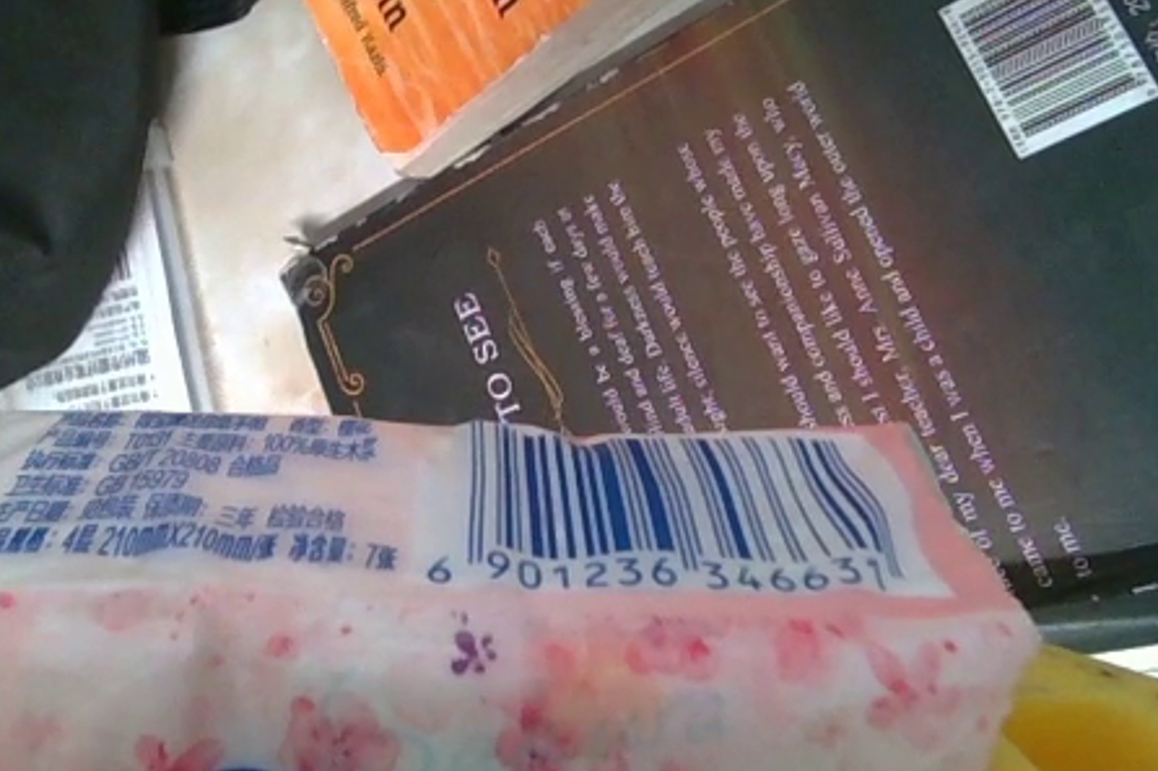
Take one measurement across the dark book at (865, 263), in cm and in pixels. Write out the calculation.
True size ≈ 13.0 cm
Edges: (716, 12), (1090, 642)
Apparent size = √((1090 - 716)² + (642 - 12)²) = 733 px
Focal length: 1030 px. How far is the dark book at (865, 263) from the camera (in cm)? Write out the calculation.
Distance = focal length · true size / apparent size = 1030 · 13.0 / 733 = 18.3 cm
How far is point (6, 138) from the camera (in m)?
0.249
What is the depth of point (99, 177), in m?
0.270
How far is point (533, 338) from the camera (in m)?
0.227
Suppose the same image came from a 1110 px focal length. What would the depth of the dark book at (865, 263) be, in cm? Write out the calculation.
Distance = focal length · true size / apparent size = 1110 · 13.0 / 733 = 19.7 cm
